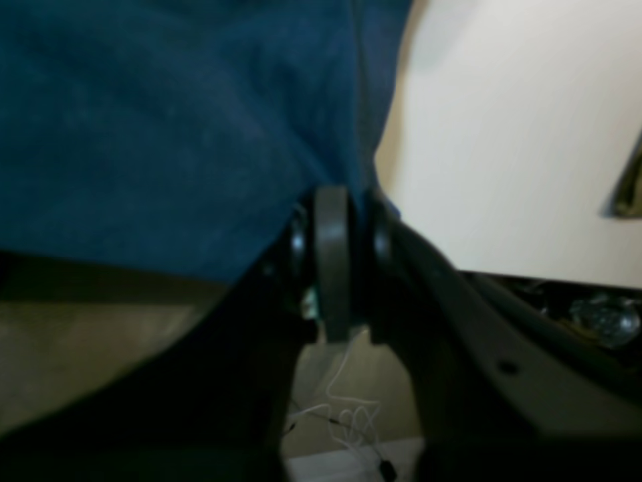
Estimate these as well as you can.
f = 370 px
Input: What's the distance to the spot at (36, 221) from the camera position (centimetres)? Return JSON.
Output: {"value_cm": 12.6}
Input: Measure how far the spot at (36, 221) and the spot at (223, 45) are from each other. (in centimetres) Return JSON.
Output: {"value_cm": 8.3}
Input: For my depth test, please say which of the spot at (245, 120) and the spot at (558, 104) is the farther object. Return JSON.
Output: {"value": "spot at (558, 104)"}
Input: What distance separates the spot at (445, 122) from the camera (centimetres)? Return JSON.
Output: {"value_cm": 18.0}
